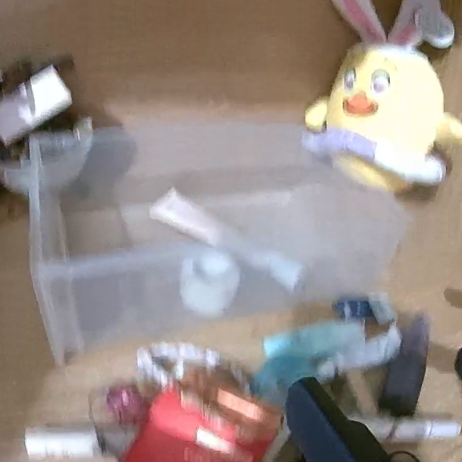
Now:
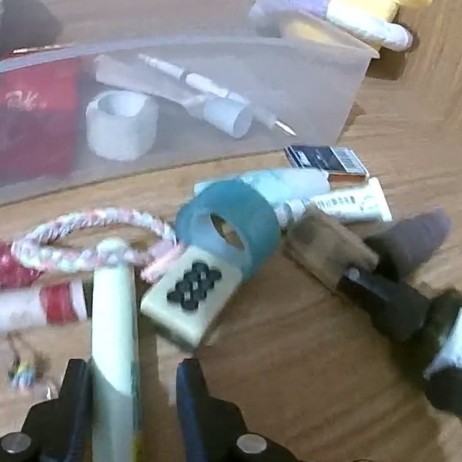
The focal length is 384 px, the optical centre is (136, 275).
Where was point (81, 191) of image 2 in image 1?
[176, 336]
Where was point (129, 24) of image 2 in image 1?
[206, 165]
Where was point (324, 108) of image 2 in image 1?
[368, 265]
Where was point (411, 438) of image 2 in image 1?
out of view
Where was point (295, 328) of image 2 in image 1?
hidden
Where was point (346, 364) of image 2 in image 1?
out of view
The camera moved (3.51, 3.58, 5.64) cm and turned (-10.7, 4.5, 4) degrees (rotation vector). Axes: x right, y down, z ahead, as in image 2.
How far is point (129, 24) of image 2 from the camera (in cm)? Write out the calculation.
Match in image 1: (206, 165)
Lens distortion: too large to triangulate
Depth ≈ 26.0 cm
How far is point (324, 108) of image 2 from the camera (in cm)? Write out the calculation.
Match in image 1: (368, 265)
Lens distortion: too large to triangulate
Depth ≈ 19.5 cm
